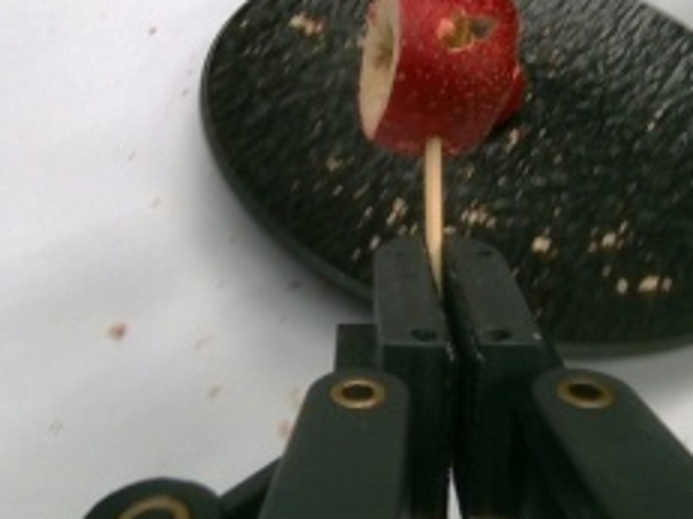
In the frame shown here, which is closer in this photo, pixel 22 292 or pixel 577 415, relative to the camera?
pixel 577 415

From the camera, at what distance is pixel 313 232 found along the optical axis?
0.585 feet

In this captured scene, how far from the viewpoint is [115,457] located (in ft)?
0.509

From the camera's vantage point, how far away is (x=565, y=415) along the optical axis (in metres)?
0.064

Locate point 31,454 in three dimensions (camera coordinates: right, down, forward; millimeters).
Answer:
(-73, 46, 154)

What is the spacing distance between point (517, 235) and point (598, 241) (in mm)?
26

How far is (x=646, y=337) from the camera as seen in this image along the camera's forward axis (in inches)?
6.51

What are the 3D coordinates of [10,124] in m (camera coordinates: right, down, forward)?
(-0.115, -0.046, 0.223)

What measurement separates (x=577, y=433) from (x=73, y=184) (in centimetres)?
18.8

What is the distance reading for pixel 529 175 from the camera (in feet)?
0.719

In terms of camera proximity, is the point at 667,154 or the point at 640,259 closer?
the point at 640,259

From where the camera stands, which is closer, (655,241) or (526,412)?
(526,412)

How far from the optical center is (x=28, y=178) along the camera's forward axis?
0.683 ft

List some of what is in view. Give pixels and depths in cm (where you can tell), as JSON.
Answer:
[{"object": "thin wooden skewer", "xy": [436, 202]}, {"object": "plate", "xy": [634, 193], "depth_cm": 21.7}]

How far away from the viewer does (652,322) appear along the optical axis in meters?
0.171

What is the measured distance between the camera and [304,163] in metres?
0.203

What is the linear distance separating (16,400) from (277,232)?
7.7 centimetres

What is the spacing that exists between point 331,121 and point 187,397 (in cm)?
10.6
